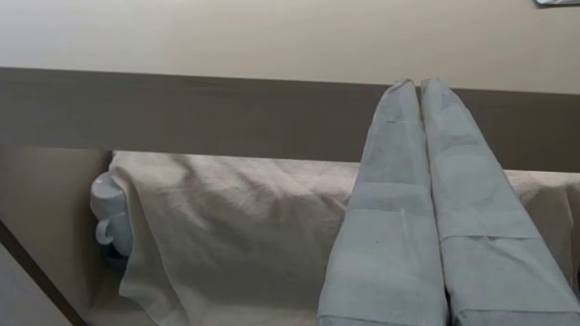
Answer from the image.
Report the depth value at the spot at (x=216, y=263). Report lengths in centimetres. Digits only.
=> 82.6
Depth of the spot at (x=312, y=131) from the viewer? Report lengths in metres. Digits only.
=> 0.459
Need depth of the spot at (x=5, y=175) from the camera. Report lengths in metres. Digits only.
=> 0.663
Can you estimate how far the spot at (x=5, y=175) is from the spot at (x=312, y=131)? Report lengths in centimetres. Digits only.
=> 39.9
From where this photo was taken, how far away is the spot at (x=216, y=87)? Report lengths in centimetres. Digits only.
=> 43.9
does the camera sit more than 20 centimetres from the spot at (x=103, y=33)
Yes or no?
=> Yes
